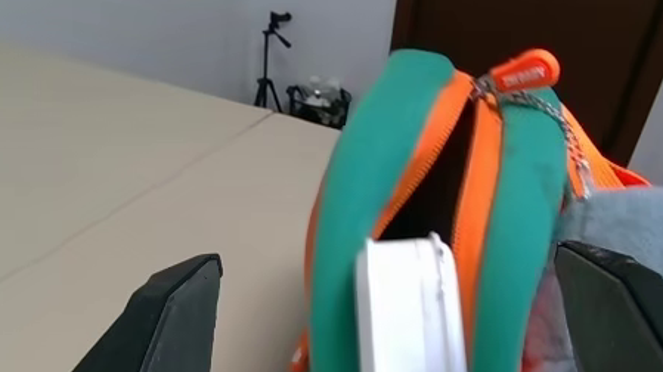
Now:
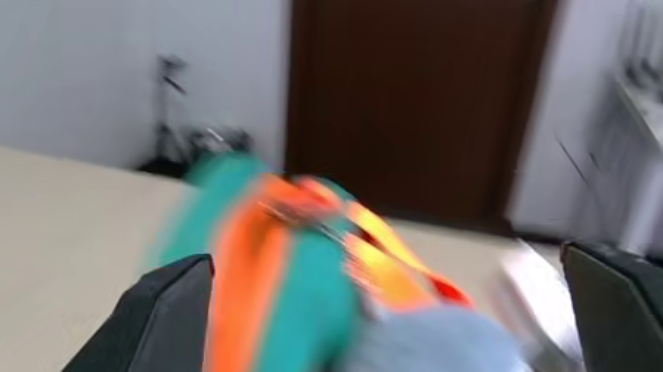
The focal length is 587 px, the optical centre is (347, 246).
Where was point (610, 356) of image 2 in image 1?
on the gripper
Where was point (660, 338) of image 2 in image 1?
on the gripper
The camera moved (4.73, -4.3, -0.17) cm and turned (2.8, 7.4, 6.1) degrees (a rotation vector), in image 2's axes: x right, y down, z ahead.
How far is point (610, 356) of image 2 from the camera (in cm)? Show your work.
Match in image 1: it moves with the camera, so can't triangulate
Estimated depth ≈ 10.1 cm
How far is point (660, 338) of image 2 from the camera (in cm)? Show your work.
Match in image 1: it moves with the camera, so can't triangulate
Estimated depth ≈ 8.7 cm
